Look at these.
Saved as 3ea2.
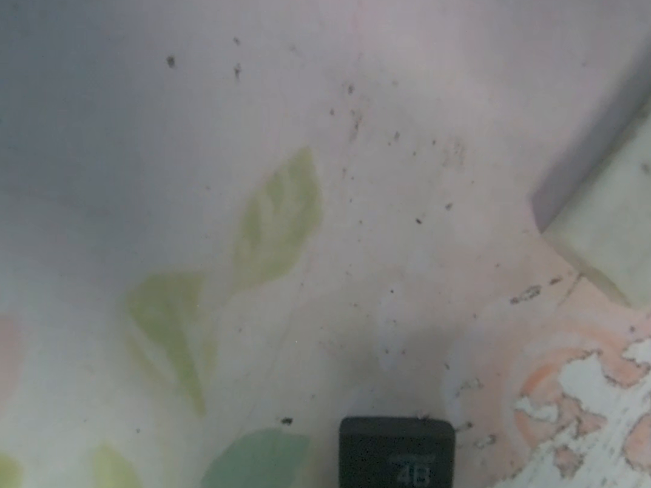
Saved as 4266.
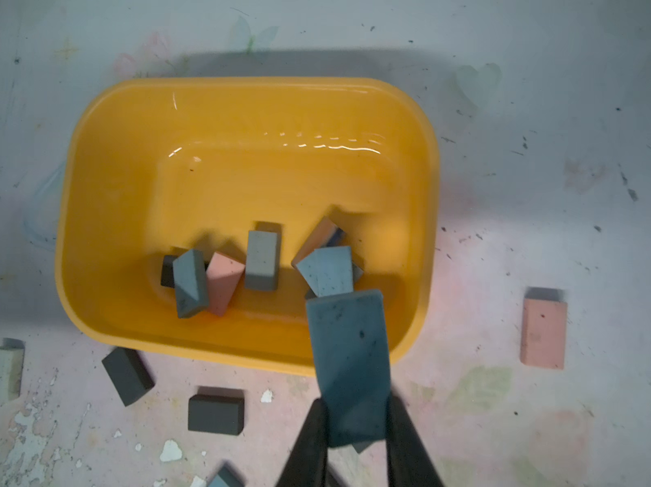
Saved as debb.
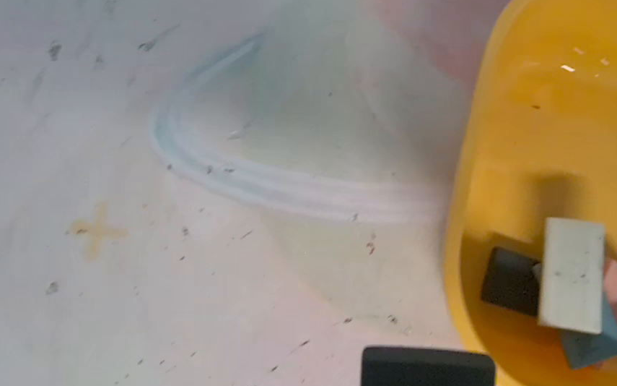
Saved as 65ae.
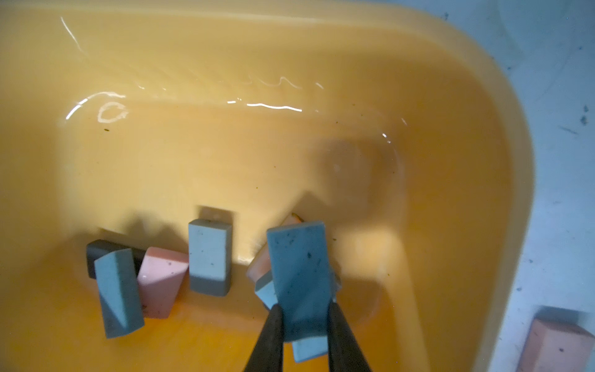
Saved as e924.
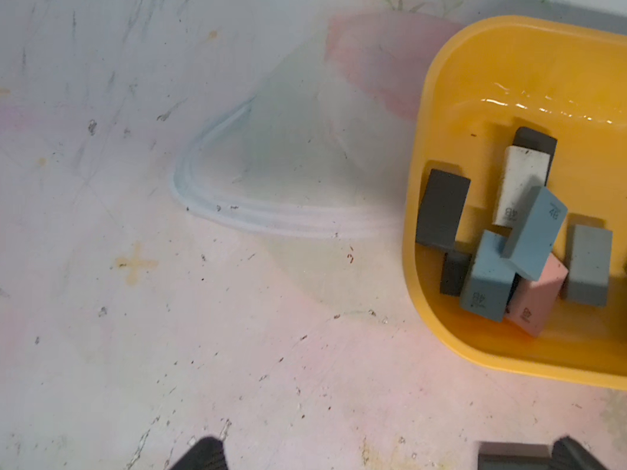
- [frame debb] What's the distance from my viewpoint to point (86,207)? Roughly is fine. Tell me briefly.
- Depth: 252 mm.
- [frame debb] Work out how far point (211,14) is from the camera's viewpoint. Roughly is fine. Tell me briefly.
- 254 mm from the camera.
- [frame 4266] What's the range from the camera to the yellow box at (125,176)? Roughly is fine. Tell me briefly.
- Maybe 235 mm.
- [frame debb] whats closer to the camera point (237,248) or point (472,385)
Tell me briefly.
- I'd say point (472,385).
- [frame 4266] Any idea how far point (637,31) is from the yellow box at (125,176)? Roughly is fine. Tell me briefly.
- Straight line: 406 mm.
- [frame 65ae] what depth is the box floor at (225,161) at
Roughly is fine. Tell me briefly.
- 131 mm from the camera.
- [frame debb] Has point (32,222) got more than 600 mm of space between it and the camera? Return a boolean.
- false
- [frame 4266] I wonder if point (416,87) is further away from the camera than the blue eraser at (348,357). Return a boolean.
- true
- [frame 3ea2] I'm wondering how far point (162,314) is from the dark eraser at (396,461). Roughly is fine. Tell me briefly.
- Estimated: 59 mm.
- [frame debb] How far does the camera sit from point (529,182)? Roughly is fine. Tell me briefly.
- Estimated at 223 mm.
